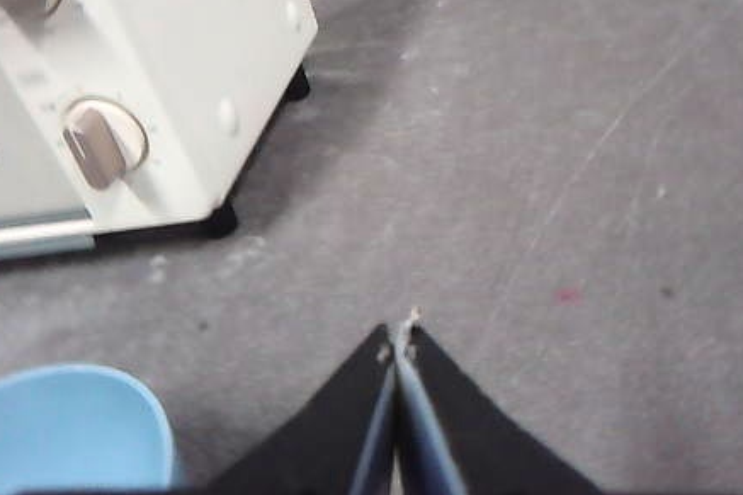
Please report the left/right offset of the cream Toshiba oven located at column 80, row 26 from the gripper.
It's 12.5 centimetres left.
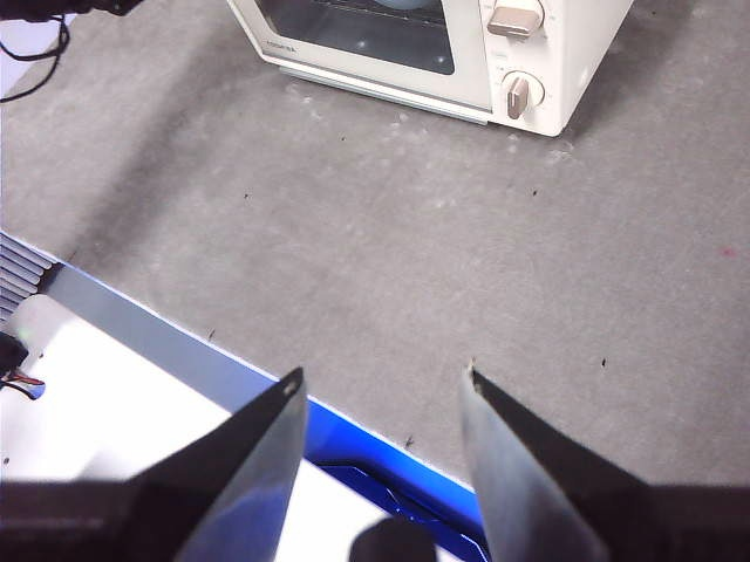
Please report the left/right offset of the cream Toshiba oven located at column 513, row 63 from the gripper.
It's 10.2 centimetres right.
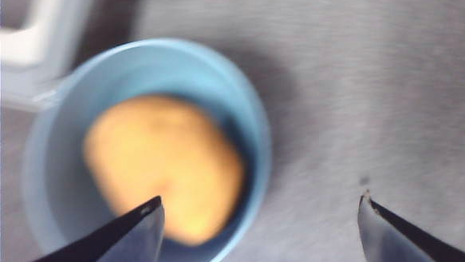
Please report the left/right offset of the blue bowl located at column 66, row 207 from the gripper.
It's 10.5 centimetres left.
